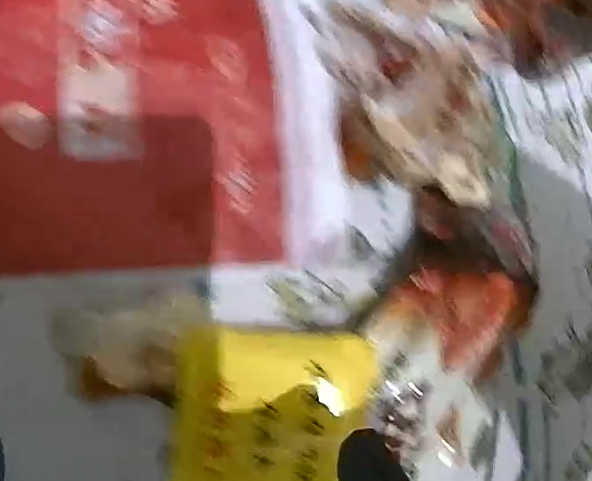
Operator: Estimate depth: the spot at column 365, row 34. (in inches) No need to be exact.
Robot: About 8 inches
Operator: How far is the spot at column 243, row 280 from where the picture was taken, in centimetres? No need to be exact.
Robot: About 15 centimetres
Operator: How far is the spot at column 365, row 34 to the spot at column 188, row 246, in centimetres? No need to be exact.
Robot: About 11 centimetres
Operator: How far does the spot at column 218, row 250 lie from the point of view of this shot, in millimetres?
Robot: About 148 millimetres
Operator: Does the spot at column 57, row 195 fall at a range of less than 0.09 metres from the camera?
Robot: No
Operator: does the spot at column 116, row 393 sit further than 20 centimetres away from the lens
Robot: No
